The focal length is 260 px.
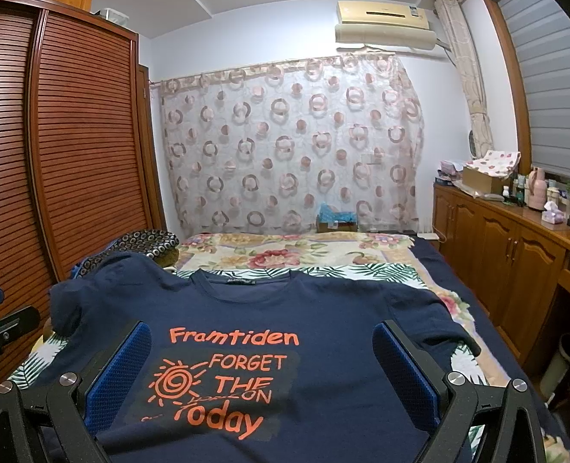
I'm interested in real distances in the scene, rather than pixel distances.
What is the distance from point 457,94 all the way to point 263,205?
1992 mm

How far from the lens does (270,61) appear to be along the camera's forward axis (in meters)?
1.915

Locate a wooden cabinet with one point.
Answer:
(521,263)

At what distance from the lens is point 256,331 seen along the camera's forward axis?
0.357 metres

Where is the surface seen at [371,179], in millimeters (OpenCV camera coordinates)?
(693, -418, 2072)

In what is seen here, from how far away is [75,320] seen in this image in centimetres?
34.5

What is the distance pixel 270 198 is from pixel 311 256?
3.433 feet

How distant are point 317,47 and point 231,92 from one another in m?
0.820

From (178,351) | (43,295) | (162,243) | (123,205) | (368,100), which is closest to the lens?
(178,351)

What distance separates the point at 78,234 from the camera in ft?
2.880

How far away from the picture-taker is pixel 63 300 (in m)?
0.349

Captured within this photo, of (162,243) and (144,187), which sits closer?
(162,243)

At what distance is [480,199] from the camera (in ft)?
4.407

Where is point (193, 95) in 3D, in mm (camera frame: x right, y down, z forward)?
(-768, -1193, 2054)

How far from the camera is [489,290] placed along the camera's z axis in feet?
4.003

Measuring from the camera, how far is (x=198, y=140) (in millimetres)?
2166

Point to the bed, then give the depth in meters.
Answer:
[306,254], 1.335 meters

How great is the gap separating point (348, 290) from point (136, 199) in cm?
126.6

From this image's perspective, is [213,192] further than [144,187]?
Yes
